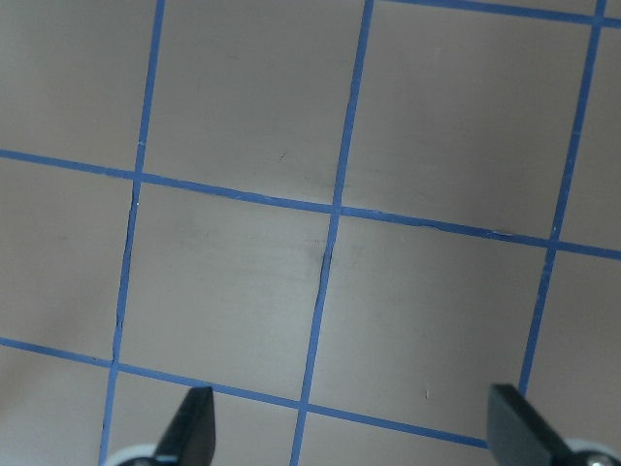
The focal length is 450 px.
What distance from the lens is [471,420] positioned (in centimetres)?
51.4

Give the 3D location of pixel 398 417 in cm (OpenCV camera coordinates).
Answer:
(9.8, 21.7, 52.4)

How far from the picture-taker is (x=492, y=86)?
0.49 metres

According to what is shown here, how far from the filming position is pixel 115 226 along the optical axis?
1.798 ft

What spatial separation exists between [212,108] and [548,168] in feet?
1.25

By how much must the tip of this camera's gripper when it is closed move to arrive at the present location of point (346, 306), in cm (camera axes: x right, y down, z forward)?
(2.6, 2.8, 36.1)

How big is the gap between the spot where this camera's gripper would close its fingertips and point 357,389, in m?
0.39

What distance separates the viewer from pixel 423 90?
49.5 centimetres

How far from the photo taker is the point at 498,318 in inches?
19.78

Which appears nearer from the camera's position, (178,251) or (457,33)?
(457,33)

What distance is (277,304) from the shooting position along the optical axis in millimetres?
531

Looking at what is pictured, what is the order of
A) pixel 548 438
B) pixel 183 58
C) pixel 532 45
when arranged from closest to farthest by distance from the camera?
pixel 548 438
pixel 532 45
pixel 183 58

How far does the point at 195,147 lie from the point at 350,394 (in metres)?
0.34

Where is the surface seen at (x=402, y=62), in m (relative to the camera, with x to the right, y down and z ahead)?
(0.096, -0.187, 0.495)

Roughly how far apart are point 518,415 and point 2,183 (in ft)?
2.09

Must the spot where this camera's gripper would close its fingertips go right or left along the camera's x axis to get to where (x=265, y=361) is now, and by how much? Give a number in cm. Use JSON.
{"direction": "left", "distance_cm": 7.1}

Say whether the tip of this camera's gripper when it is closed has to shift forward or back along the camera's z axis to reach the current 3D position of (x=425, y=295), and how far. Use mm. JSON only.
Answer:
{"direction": "forward", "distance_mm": 350}

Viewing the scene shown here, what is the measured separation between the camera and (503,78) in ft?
1.59

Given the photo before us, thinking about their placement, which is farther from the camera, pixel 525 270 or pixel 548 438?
pixel 525 270

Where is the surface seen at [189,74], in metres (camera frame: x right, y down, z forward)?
(-0.146, -0.185, 0.524)

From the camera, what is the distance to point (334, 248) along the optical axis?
1.701ft

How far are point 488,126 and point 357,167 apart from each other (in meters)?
0.15

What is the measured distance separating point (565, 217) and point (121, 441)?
59.4 centimetres

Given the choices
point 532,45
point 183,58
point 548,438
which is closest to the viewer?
point 548,438

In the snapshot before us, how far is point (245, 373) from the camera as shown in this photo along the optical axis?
542 millimetres

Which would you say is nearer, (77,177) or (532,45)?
(532,45)

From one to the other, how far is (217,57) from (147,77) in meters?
0.09
